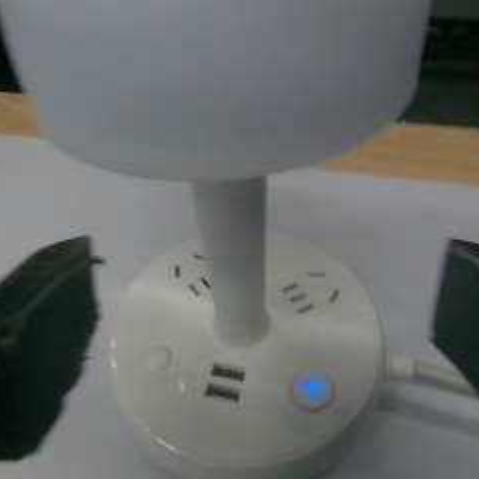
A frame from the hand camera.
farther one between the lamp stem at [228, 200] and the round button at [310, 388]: the round button
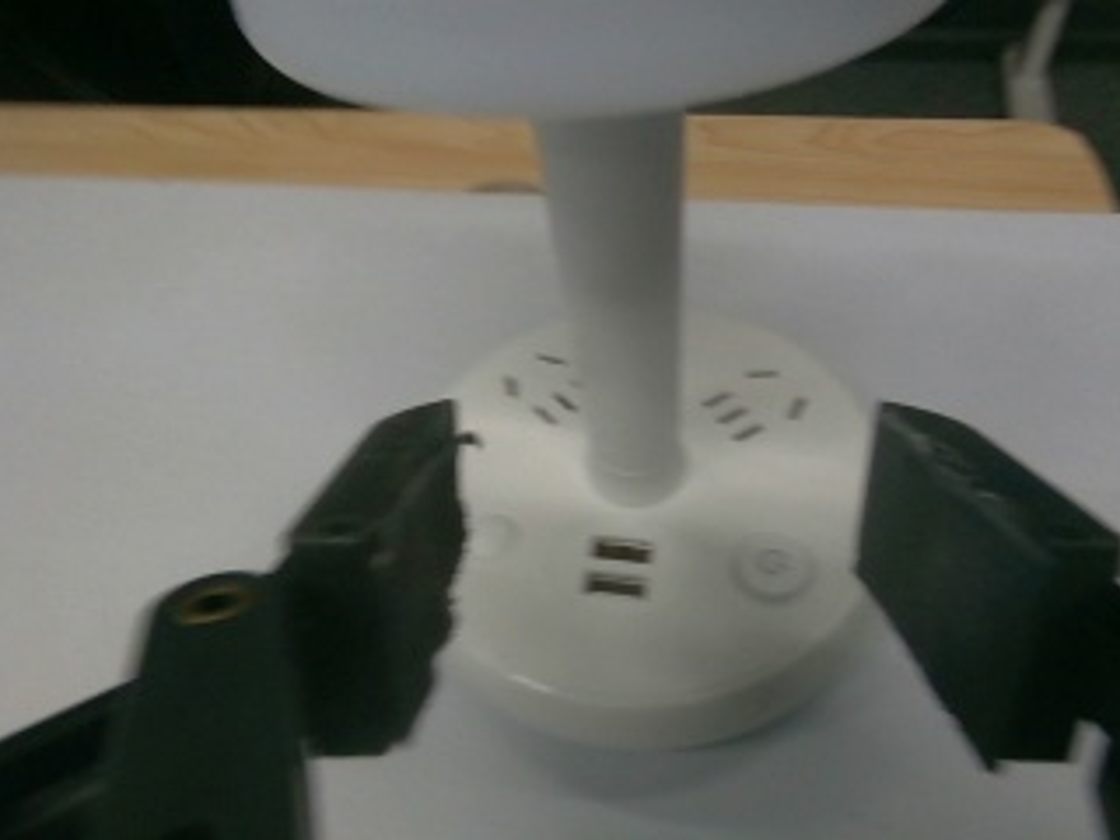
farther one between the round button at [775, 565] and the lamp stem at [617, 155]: the round button
